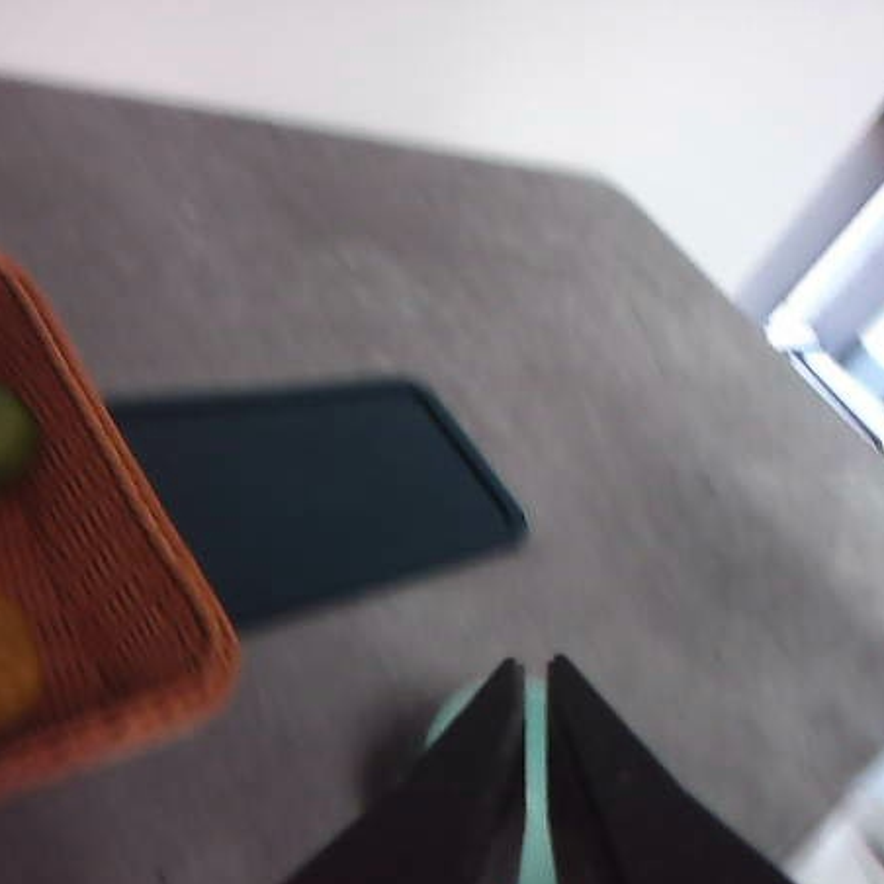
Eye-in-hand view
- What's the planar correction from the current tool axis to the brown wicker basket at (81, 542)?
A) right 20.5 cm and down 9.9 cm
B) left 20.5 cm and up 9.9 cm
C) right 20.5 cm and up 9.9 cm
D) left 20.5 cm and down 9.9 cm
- D)
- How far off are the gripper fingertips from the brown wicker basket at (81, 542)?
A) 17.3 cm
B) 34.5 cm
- B)
